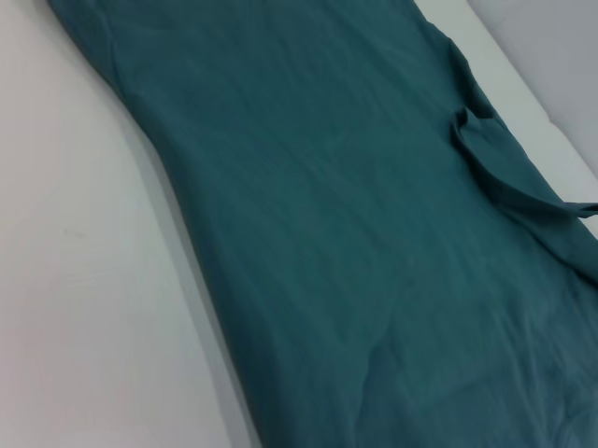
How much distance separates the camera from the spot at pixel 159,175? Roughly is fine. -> 26 cm
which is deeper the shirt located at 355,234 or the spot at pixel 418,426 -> the shirt located at 355,234
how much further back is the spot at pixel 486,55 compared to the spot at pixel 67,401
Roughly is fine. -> 68 cm
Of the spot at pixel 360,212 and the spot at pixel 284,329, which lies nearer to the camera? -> the spot at pixel 284,329
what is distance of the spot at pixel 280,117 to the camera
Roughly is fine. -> 35 cm
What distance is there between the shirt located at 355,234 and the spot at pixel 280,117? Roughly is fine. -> 9 cm
